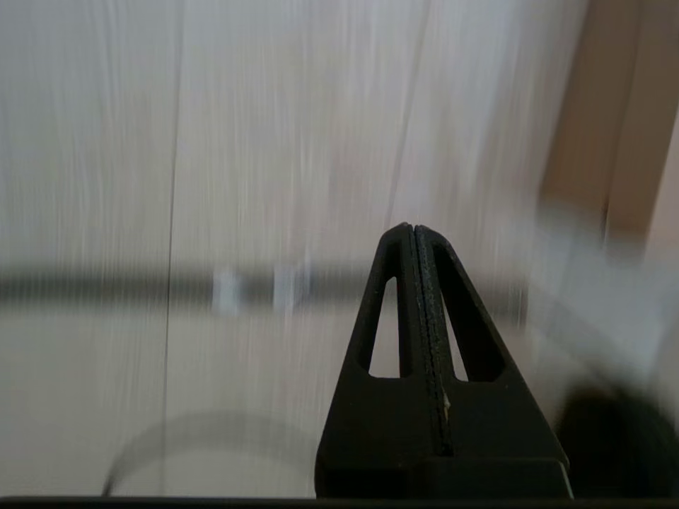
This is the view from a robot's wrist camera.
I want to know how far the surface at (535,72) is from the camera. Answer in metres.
About 0.398 m
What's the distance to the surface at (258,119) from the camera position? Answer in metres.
About 0.395 m
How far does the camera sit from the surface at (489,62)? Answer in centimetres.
About 39.8 cm
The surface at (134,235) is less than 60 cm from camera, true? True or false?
True
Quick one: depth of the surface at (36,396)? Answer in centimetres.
About 43.6 cm
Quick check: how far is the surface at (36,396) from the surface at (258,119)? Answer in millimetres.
About 323 mm
